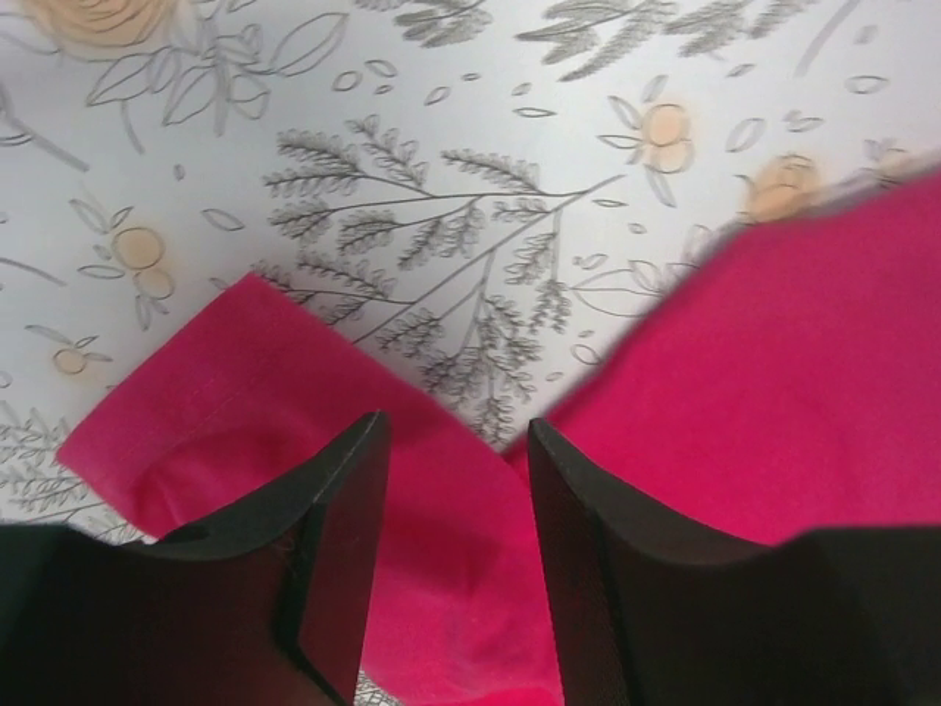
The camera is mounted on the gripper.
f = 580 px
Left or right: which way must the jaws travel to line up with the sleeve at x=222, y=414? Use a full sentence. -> Relative to my fingers, the sleeve at x=222, y=414 is on my left.
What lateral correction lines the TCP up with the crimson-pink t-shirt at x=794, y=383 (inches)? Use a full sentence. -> The left/right displacement of the crimson-pink t-shirt at x=794, y=383 relative to the tool tip is 4.1 inches to the right.
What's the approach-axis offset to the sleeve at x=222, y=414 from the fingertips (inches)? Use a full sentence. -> Only counting the approach direction, the sleeve at x=222, y=414 is forward of the fingertip plane by 0.4 inches.
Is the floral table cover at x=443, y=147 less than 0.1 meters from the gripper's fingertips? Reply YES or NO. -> YES
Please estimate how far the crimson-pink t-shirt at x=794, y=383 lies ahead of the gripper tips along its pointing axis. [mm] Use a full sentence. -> In the gripper's forward direction, the gap from the tips to the crimson-pink t-shirt at x=794, y=383 measures 25 millimeters.
